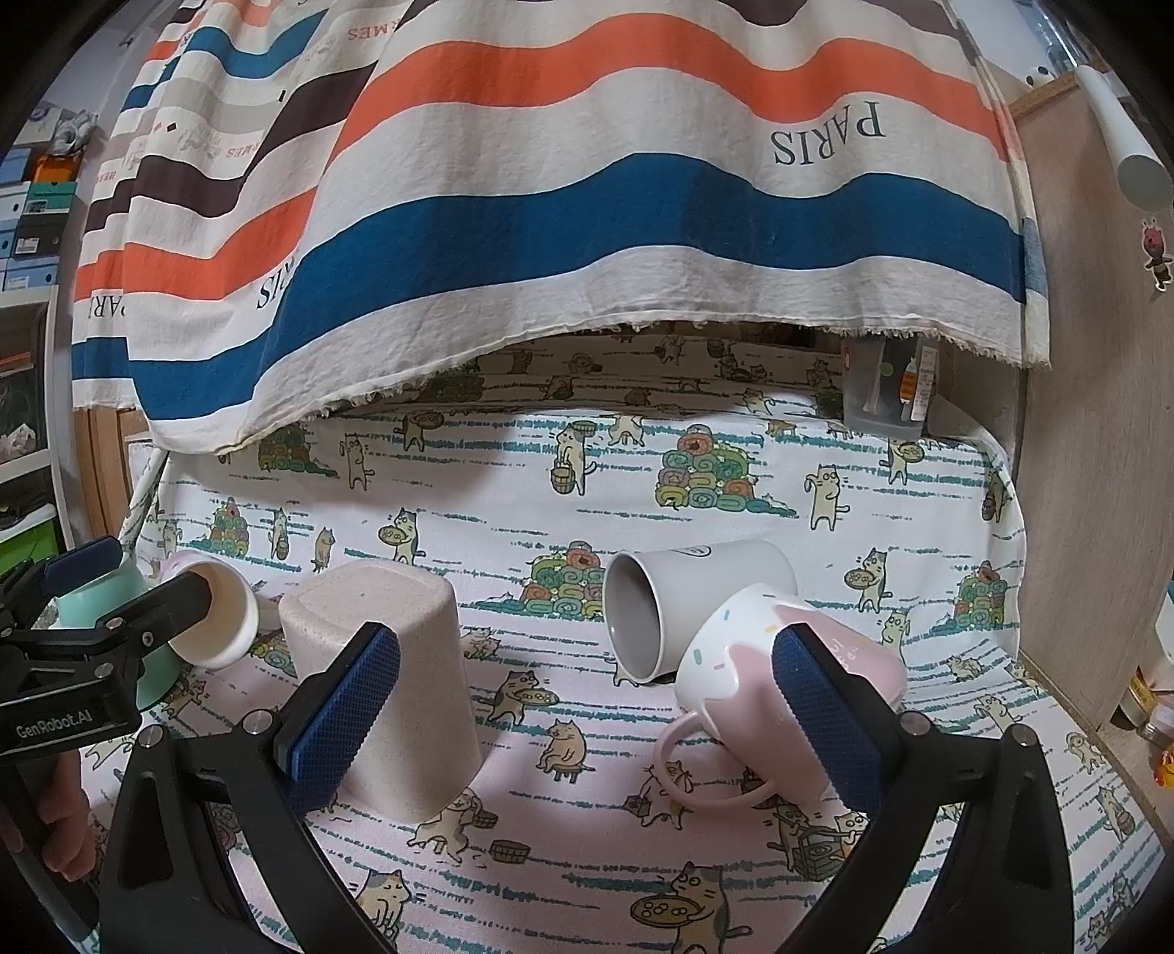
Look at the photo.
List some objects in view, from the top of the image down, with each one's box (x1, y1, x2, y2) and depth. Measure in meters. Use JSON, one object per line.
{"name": "clear plastic container", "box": [842, 335, 940, 441], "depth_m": 0.280}
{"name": "white cup", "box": [603, 539, 797, 684], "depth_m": 0.281}
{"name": "white cylindrical tube", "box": [280, 560, 481, 823], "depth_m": 0.153}
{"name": "pink mug", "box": [654, 583, 907, 809], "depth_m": 0.178}

